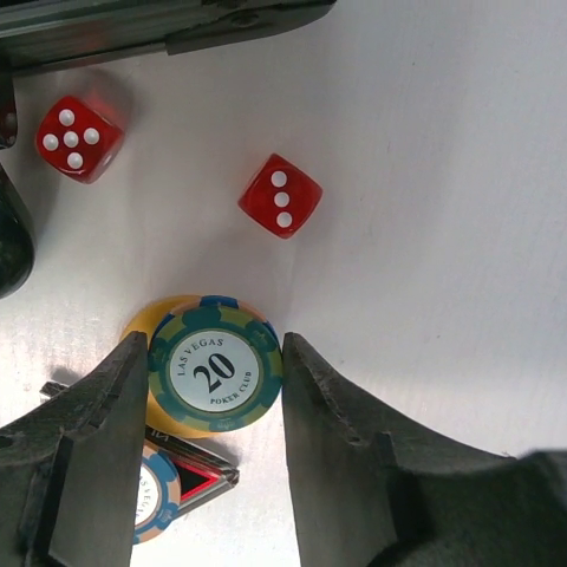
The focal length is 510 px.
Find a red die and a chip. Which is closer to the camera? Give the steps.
Red die: at (279, 201), depth ≈ 13.4 cm
Chip: at (157, 507), depth ≈ 15.9 cm
Depths: 13.4 < 15.9
Closer to the camera: red die
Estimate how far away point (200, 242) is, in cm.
15.4
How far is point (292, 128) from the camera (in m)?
0.146
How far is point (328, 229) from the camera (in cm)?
15.3
